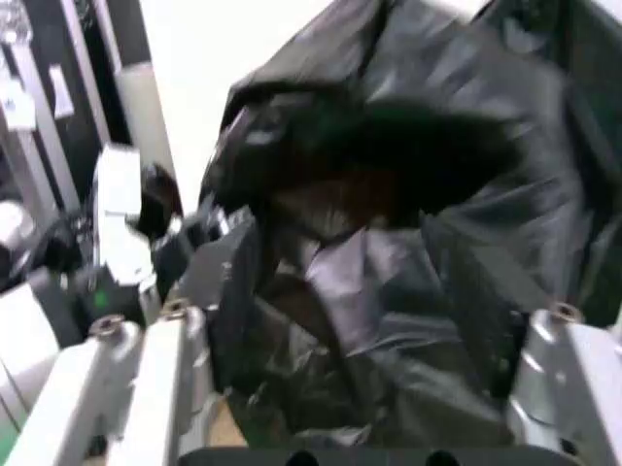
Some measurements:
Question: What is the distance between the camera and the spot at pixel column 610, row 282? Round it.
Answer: roughly 0.40 metres

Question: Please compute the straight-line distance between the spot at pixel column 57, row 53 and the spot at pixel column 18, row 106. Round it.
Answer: roughly 0.16 metres

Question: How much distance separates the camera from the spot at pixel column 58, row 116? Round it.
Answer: roughly 0.96 metres

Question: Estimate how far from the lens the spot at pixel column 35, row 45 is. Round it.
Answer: roughly 0.89 metres

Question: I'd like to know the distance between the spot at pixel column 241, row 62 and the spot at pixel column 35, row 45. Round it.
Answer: roughly 0.71 metres

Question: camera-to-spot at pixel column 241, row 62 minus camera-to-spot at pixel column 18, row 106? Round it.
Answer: roughly -0.24 metres

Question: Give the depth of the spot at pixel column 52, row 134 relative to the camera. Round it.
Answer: roughly 0.95 metres

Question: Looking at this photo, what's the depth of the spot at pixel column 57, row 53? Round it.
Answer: roughly 0.94 metres

